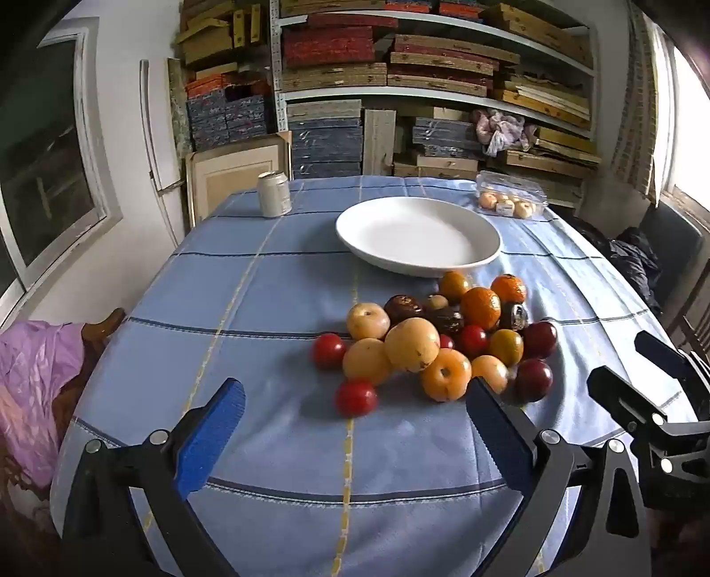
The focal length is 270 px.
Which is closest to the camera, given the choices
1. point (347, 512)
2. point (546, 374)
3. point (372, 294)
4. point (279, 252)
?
point (347, 512)

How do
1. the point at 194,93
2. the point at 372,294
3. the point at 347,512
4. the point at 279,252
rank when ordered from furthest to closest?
the point at 194,93 → the point at 279,252 → the point at 372,294 → the point at 347,512

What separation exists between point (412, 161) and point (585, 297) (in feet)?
4.227

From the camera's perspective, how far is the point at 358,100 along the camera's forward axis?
1128mm

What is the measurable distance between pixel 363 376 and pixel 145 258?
1.432m

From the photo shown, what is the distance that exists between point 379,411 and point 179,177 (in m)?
1.694

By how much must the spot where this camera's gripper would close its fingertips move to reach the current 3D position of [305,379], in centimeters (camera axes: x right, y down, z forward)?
(-4.7, 3.6, 10.9)

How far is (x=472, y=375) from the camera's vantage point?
0.211 meters

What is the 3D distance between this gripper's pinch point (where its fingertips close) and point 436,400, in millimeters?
109

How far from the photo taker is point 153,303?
0.309 metres

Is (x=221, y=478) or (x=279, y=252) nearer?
(x=221, y=478)

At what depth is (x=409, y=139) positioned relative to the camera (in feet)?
4.244

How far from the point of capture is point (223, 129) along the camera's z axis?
121.8 cm

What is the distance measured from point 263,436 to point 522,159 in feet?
5.117

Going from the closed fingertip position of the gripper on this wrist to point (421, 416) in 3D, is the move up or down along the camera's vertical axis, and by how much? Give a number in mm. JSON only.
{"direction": "down", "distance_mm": 59}

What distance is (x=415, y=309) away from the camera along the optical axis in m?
0.272

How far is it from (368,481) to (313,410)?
2.99 inches

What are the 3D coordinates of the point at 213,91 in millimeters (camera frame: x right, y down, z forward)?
(-826, -1218, 1062)

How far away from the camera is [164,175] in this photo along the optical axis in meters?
1.117

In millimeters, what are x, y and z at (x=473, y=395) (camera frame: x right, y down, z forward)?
(49, 39, 102)

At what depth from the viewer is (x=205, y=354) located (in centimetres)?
26.0

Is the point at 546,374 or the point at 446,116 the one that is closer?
the point at 546,374

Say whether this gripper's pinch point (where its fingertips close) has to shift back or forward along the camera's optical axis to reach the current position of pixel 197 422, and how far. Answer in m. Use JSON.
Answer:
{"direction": "back", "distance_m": 0.060}

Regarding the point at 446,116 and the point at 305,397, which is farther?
the point at 446,116

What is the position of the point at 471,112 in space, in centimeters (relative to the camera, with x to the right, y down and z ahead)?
(66.8, -110.5, 120.0)

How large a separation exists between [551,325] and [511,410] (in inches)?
8.18

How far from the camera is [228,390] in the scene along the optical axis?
0.298ft
